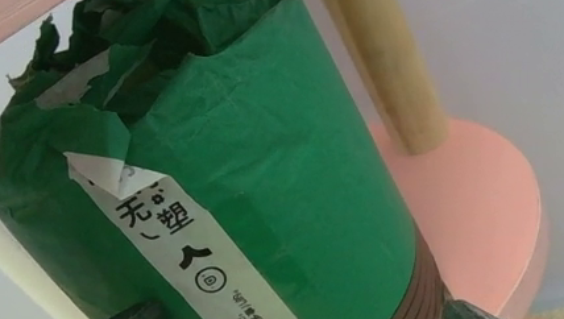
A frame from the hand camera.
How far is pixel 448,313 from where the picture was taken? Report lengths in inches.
6
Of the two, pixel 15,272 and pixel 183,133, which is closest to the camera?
pixel 183,133
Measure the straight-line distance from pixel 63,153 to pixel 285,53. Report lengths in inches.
2
